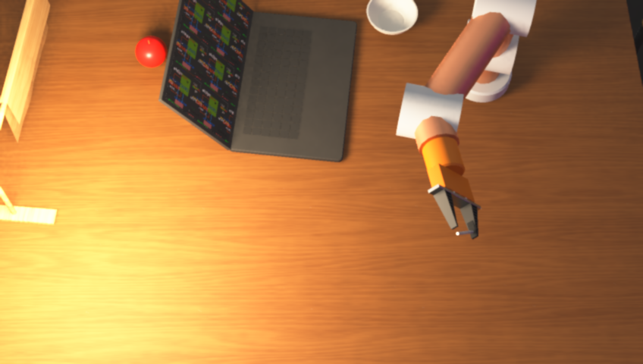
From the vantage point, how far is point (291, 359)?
179.6 cm

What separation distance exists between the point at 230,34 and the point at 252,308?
57.8 centimetres

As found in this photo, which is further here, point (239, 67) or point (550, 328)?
point (239, 67)

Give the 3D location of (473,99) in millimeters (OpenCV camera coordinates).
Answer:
(314, -170, 2033)

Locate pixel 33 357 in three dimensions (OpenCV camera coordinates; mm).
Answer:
(-523, 319, 1791)

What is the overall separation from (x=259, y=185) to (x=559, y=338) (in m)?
0.642

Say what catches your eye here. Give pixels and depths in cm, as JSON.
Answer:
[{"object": "bowl", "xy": [392, 15], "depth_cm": 213.0}]

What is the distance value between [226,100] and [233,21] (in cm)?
18.2

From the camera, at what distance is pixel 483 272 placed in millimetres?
1876

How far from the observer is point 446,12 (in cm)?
214.0

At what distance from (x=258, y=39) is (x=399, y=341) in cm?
71.2

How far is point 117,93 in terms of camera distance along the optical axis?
2.039m

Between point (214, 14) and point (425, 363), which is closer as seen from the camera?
point (425, 363)

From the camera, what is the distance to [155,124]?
200.7cm

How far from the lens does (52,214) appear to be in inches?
74.95

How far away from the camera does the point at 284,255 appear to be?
188.6 cm

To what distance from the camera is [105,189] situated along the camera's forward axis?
1.942 meters
